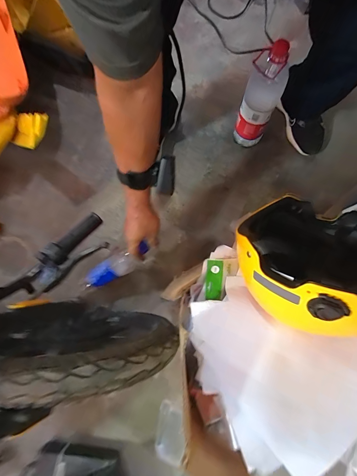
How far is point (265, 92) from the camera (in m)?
0.675
